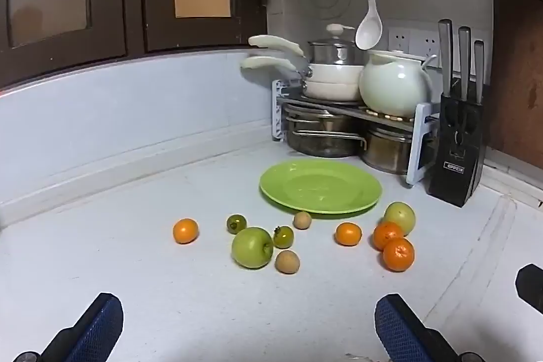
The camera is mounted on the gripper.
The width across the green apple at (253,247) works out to 0.050 m.
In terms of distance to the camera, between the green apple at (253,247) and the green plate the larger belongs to the green plate.
